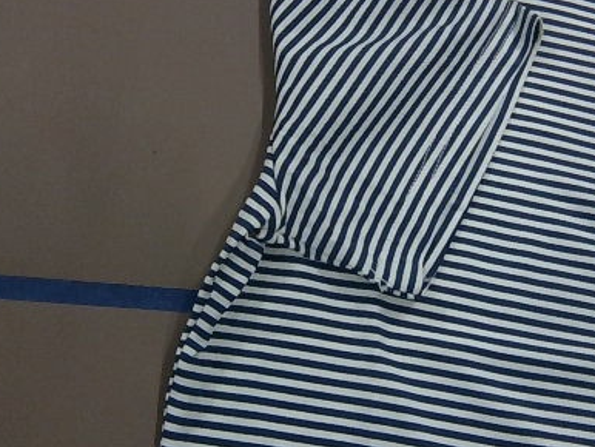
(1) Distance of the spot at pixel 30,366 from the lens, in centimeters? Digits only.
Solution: 29.7
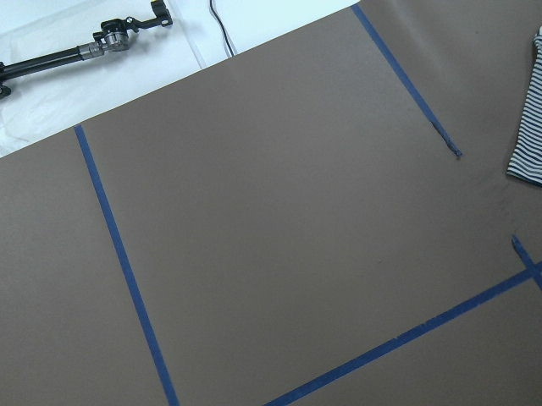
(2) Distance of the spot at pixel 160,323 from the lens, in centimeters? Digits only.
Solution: 43.0
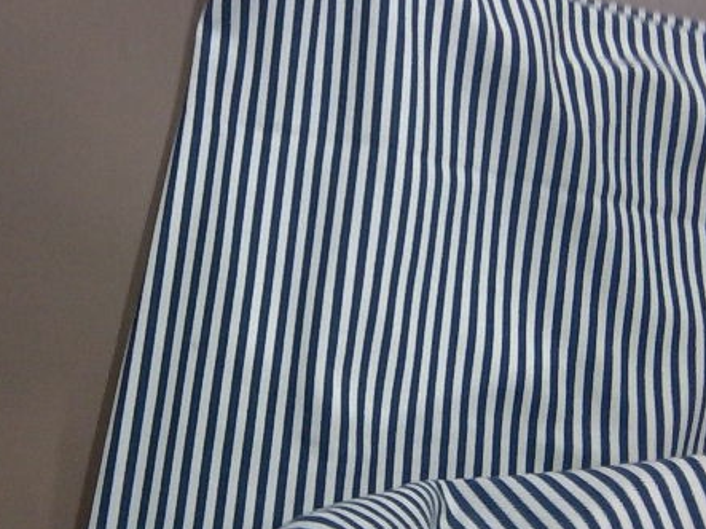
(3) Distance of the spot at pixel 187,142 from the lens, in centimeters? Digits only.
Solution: 24.4
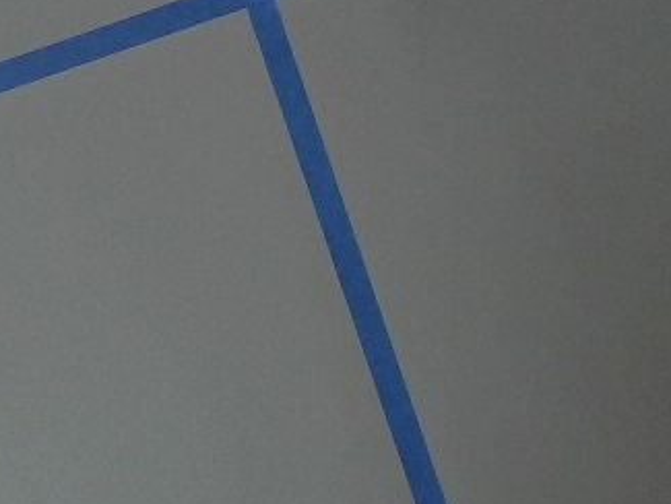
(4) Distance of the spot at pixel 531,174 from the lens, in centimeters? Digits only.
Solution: 33.4
